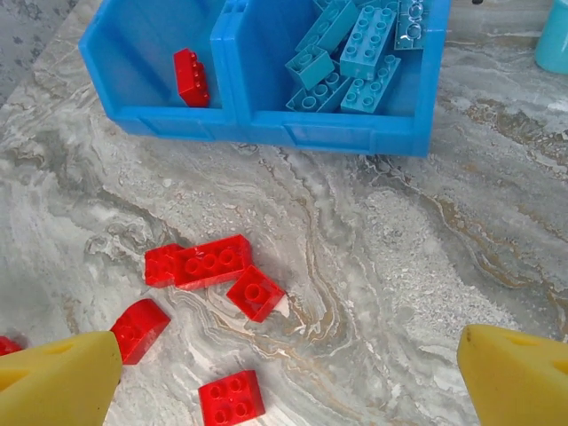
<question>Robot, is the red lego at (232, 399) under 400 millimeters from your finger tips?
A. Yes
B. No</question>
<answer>A</answer>
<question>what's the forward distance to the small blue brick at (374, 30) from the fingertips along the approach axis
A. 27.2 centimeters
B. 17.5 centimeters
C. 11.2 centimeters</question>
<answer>A</answer>
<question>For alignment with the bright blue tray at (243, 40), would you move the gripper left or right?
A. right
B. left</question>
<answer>B</answer>
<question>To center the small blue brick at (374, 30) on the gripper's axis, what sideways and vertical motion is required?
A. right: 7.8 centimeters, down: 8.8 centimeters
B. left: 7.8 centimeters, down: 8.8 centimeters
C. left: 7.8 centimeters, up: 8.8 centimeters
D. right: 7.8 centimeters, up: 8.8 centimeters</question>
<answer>D</answer>
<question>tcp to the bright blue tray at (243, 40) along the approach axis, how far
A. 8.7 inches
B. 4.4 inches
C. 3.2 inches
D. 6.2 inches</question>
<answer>A</answer>
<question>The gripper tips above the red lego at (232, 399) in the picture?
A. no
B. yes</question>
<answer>B</answer>
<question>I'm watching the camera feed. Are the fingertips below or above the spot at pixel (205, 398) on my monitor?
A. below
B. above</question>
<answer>B</answer>
